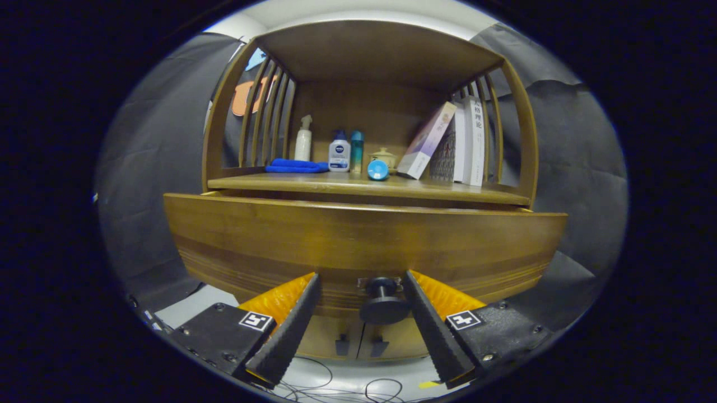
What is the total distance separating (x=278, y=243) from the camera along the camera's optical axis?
0.135 m

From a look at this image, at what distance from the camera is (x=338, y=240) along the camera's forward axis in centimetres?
13.5

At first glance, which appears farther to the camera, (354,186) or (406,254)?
(354,186)

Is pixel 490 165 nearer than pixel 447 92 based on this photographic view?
Yes

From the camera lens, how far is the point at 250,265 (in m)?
0.140

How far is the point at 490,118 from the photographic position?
304 mm

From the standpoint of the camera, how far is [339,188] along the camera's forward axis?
202 millimetres

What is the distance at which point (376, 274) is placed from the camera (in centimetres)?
14.2

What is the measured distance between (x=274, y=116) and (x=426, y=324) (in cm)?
54.9

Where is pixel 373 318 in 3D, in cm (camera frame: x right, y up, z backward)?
(0.8, -10.1, -11.2)

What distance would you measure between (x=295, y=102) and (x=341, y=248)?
571 millimetres

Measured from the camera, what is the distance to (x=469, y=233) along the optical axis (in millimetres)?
136

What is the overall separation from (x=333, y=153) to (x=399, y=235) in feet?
1.358

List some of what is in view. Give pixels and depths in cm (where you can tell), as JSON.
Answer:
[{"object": "blue round lid", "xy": [377, 170]}, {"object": "white spray bottle", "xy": [303, 139], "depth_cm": 46.7}, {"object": "countertop", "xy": [476, 193], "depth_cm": 20.5}, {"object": "folded blue cloth", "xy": [296, 165], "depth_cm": 39.1}]

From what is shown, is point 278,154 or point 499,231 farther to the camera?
point 278,154

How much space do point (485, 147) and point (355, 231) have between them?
15.74 inches

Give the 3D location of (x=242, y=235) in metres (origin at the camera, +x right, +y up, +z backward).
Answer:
(-0.109, -0.033, -0.133)

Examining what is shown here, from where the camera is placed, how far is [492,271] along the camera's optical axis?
0.149 meters
